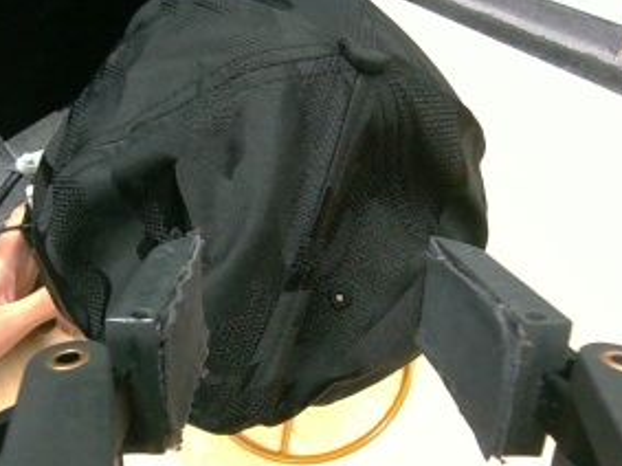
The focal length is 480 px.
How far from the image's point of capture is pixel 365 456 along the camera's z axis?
1.004ft

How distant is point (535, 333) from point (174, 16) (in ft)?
0.488

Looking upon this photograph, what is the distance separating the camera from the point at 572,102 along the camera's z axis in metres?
0.468

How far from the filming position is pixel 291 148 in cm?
13.0

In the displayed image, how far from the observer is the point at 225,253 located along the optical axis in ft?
0.425

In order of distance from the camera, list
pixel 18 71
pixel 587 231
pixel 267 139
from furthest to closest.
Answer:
pixel 18 71 → pixel 587 231 → pixel 267 139

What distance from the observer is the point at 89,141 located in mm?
145

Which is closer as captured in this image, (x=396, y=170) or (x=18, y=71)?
(x=396, y=170)

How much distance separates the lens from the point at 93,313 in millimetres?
161

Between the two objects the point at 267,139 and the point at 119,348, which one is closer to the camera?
the point at 119,348

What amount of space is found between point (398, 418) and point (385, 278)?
188 millimetres

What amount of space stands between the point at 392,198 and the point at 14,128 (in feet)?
4.880

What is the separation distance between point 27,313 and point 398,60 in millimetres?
297

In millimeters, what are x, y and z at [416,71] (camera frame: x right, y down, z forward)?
(33, -51, 156)

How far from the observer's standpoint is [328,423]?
1.047 ft

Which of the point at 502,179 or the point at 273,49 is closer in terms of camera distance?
the point at 273,49

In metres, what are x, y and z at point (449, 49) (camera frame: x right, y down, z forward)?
(0.149, -0.198, 0.533)

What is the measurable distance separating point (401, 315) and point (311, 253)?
1.88 inches

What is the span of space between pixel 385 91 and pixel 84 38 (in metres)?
1.402

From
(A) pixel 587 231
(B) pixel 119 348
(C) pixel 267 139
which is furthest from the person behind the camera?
(A) pixel 587 231

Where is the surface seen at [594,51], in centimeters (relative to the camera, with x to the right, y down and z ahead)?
(78.2, -50.2, 139.3)

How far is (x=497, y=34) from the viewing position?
1.510 m

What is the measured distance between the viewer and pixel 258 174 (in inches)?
5.08
